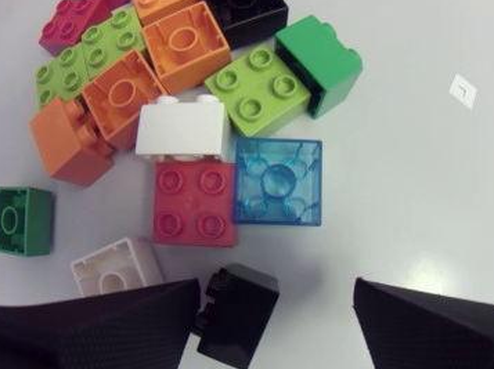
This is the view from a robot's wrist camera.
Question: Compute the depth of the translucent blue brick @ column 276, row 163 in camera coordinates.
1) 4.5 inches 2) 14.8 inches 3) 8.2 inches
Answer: 1

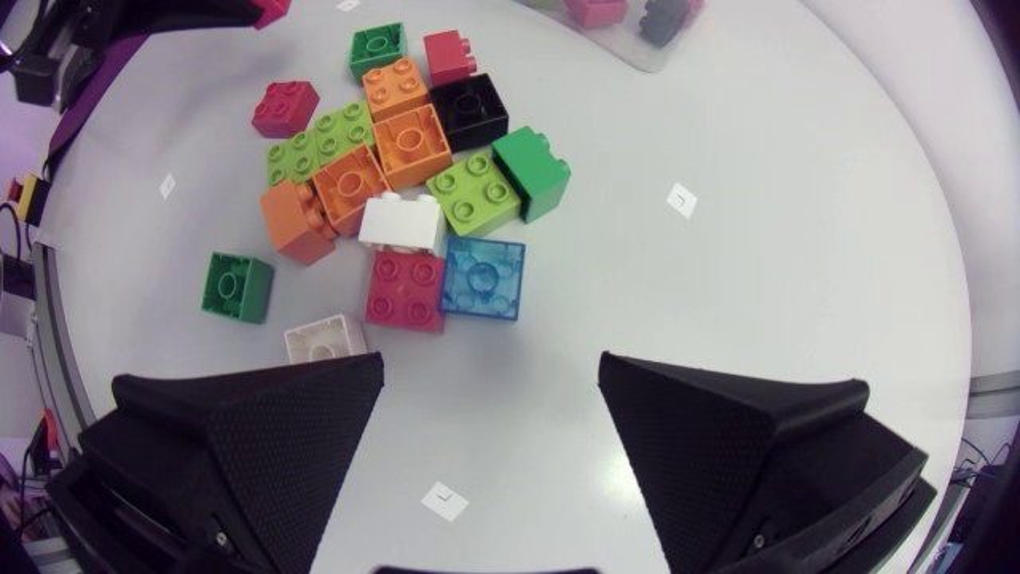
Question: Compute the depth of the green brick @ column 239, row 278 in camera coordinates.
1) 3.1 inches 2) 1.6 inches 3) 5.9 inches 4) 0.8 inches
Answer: 3

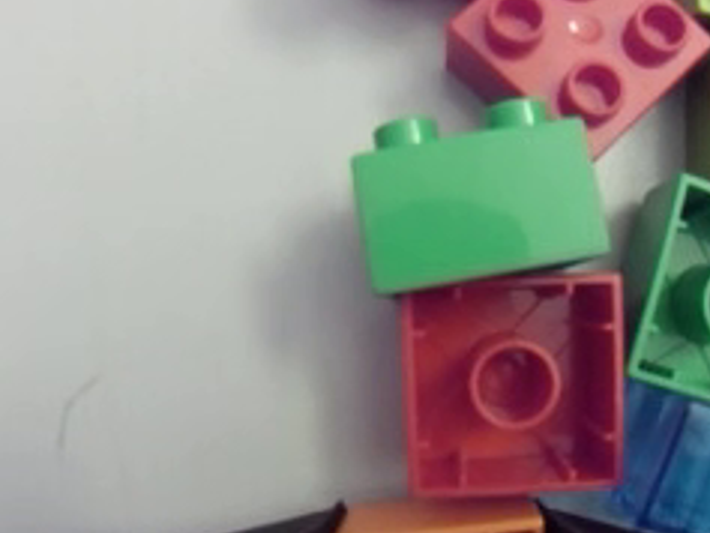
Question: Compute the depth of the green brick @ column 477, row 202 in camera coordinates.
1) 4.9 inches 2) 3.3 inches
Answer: 2

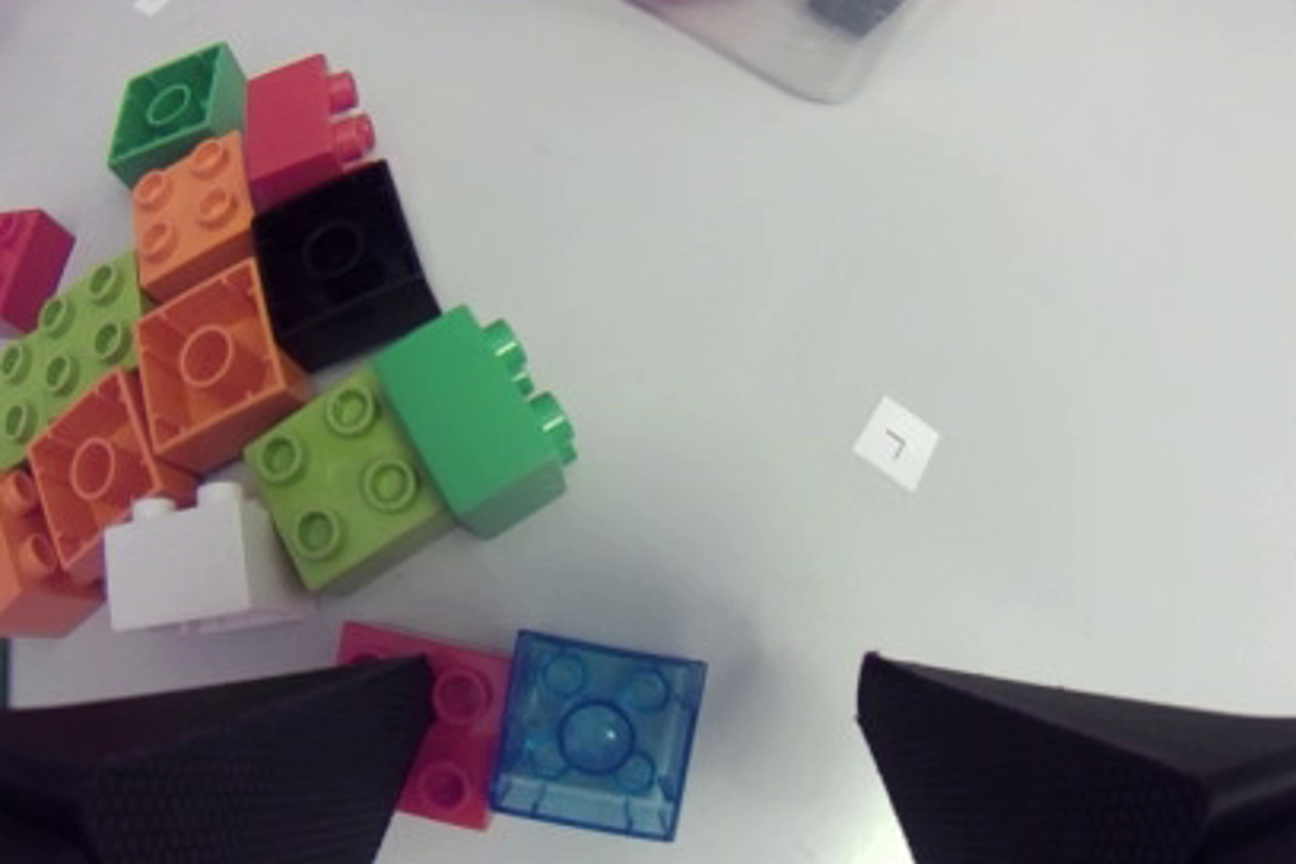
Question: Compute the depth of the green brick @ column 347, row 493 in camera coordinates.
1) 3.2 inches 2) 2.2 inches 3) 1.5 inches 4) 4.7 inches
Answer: 4

